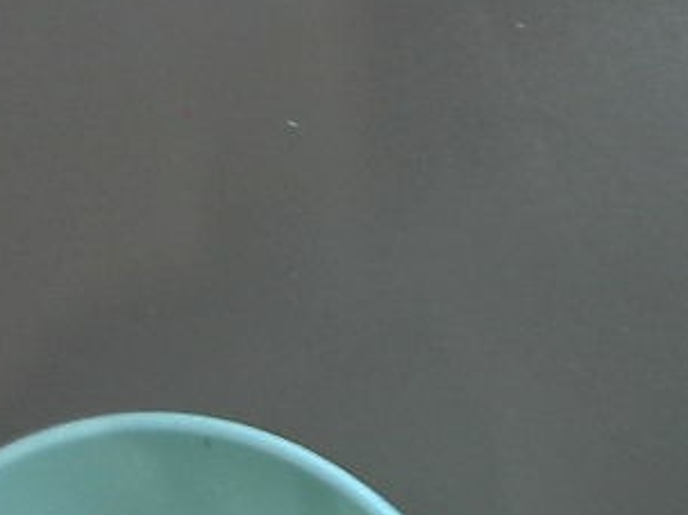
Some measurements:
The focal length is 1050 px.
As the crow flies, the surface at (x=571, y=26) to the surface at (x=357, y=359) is 9 centimeters.
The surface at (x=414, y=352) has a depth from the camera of 22 centimeters.
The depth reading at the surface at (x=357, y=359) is 22 centimeters.
